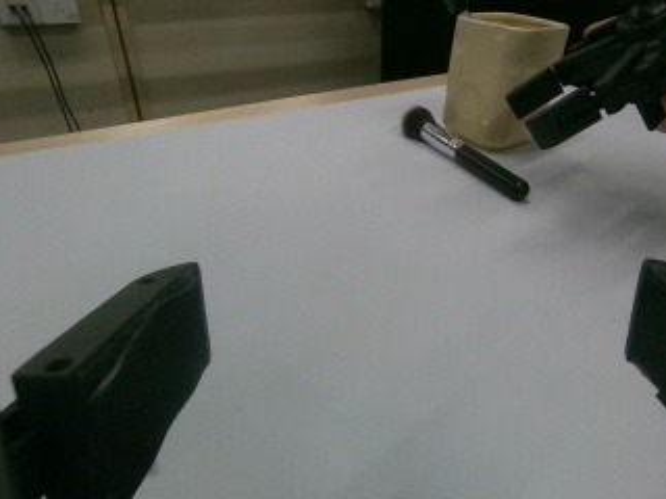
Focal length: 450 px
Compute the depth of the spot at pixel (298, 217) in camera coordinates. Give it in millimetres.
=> About 317 mm.
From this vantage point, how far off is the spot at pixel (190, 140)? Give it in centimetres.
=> Somewhere near 42.3 cm.
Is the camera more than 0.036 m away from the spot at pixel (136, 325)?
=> Yes.
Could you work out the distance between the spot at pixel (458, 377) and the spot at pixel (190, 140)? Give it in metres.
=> Around 0.328 m.
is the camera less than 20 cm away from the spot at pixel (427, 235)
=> No.
